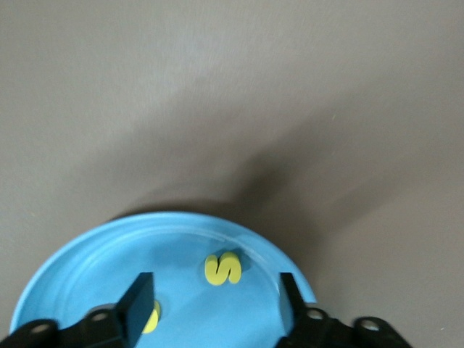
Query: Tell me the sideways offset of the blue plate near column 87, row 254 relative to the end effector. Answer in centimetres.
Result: Left 8.0 cm
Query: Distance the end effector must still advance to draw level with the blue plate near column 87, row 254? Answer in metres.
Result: 0.009 m
